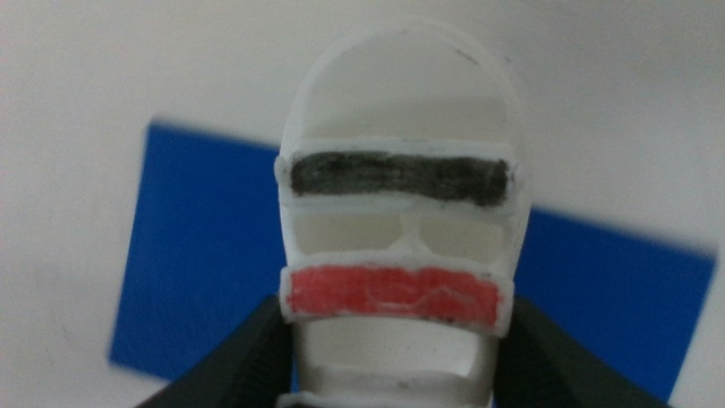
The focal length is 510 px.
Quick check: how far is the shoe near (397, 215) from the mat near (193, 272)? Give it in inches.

4.8

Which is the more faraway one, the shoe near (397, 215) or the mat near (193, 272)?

mat

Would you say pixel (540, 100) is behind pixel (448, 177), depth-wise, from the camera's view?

yes

